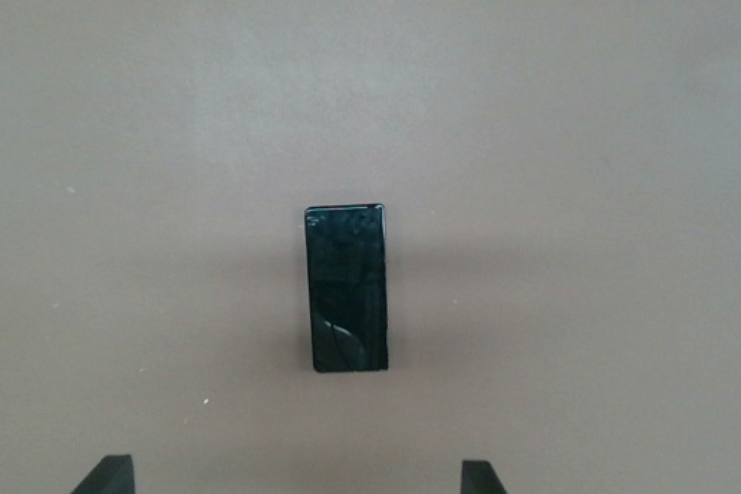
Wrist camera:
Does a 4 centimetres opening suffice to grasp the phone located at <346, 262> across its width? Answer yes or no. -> no
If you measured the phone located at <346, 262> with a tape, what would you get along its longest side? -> 15.8 centimetres
